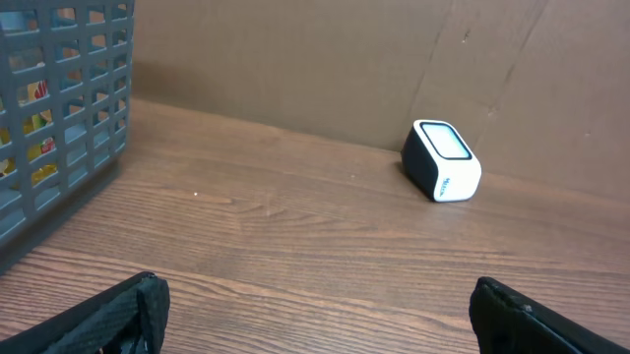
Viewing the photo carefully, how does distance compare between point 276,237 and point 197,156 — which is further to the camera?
point 197,156

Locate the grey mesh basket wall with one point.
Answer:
(59,118)

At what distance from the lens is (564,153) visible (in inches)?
24.57

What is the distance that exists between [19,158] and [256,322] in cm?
21.2

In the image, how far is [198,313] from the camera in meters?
0.261

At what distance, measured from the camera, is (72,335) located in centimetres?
6.2

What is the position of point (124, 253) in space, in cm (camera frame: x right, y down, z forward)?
(-17.8, 7.1, 29.6)

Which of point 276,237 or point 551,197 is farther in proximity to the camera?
point 551,197

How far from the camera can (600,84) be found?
0.555 metres

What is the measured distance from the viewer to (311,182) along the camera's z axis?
0.471 m

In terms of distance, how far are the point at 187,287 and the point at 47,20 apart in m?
0.224

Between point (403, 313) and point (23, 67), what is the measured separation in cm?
36.3

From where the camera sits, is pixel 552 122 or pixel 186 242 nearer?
pixel 186 242

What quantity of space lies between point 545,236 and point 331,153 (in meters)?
0.355

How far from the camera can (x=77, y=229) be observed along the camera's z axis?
0.306 metres

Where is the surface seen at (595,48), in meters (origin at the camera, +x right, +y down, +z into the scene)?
(0.464, -0.215, 0.528)

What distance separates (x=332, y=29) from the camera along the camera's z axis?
542 mm

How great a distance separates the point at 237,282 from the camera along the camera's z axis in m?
0.294
